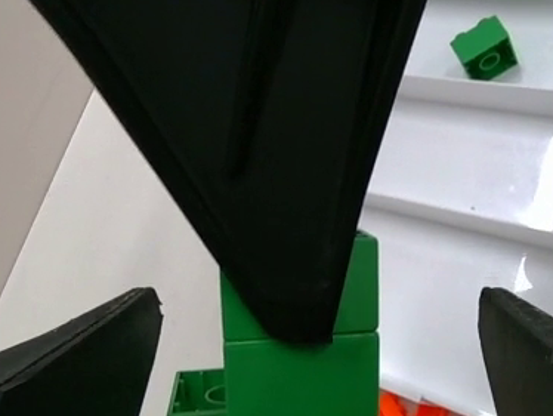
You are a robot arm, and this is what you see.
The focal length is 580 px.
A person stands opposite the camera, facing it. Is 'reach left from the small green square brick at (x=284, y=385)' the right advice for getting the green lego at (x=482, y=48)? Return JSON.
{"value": "yes"}
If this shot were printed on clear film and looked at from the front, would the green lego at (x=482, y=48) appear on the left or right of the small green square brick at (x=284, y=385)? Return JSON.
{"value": "right"}
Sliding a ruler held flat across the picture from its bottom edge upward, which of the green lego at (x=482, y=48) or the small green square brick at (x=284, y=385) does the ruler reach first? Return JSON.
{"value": "the small green square brick"}
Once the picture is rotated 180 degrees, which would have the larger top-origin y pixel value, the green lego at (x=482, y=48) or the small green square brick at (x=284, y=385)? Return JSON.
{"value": "the green lego"}
